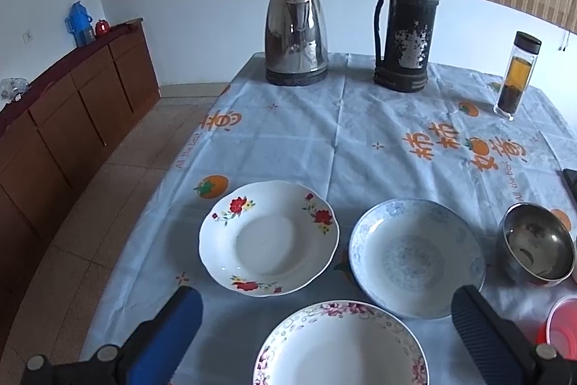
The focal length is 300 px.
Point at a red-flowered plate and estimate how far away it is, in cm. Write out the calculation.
Pixel: (269, 238)
Edge pixels: (198, 238), (340, 238)
Size in pixels = 340 - 198 = 142 px
Actual size ≈ 18.2 cm
Distance = focal length · actual size / size in pixels = 300 · 18.2 / 142 = 38.5 cm
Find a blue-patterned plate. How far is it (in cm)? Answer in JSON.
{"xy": [417, 257], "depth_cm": 37.4}
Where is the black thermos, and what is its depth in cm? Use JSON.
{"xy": [407, 24], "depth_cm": 54.8}
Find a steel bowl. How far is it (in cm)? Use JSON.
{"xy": [537, 244], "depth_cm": 35.3}
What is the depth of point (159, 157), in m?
1.747
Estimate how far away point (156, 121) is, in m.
2.032
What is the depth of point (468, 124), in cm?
59.5
